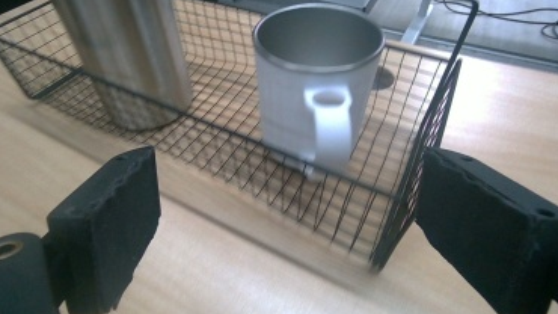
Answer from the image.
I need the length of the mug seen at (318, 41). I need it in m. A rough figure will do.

0.12 m

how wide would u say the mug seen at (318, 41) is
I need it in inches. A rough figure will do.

3 in

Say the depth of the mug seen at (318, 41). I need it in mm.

263 mm

